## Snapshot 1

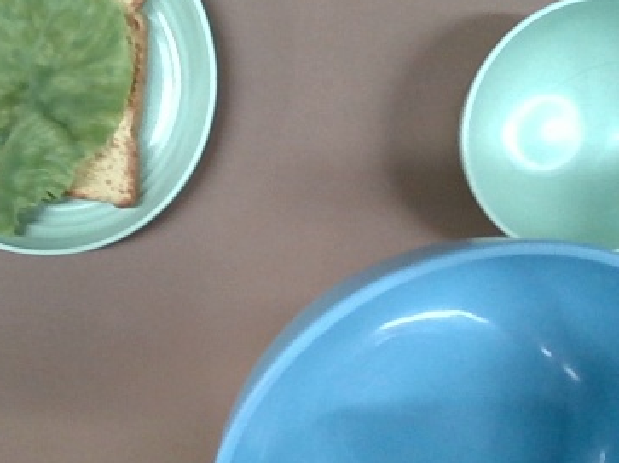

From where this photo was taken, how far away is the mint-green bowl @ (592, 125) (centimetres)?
40.1
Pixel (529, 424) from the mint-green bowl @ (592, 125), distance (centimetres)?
26.1
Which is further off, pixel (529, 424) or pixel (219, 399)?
pixel (219, 399)
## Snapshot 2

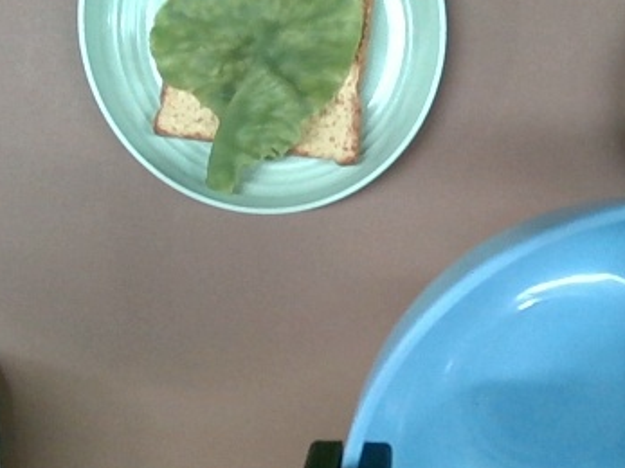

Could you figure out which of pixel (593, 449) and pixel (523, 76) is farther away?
pixel (523, 76)
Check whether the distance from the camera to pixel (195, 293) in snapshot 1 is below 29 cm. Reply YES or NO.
NO
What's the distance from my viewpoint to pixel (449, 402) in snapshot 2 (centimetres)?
18.6
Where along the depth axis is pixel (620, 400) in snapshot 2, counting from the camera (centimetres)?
18.4
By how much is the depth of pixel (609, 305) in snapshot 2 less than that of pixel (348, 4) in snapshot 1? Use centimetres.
21.6
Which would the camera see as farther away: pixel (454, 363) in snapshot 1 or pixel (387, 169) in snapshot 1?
pixel (387, 169) in snapshot 1
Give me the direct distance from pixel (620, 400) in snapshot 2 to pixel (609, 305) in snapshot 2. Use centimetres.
2.9
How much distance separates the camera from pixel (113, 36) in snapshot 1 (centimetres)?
35.2
